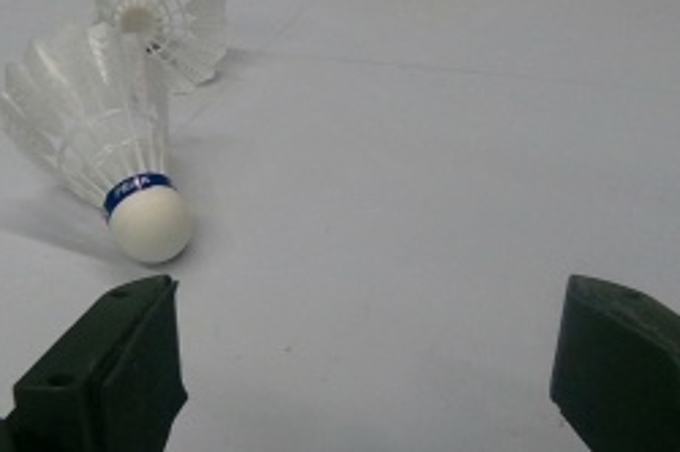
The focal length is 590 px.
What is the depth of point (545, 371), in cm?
15.4
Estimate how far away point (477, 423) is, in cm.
14.5
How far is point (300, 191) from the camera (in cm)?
21.8
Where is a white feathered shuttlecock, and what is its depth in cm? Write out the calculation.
Pixel: (82, 102)
Edge pixels: (31, 44), (173, 187)
Size in the image = sqrt((173 - 31)^2 + (187 - 44)^2) = 202 px
Real size ≈ 6.7 cm
Depth = focal length * real size / size in the image = 590 * 6.7 / 202 = 19.6 cm
